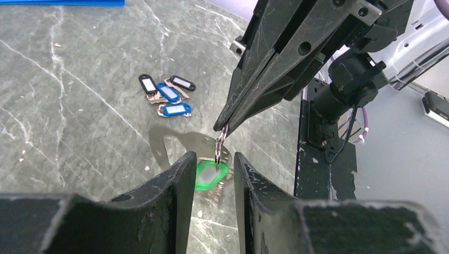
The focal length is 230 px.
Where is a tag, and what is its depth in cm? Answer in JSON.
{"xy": [181, 82], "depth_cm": 41.0}
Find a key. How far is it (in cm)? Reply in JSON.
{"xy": [167, 80], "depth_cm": 40.4}
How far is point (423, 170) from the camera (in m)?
0.495
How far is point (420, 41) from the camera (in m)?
0.324
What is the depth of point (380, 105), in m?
0.582
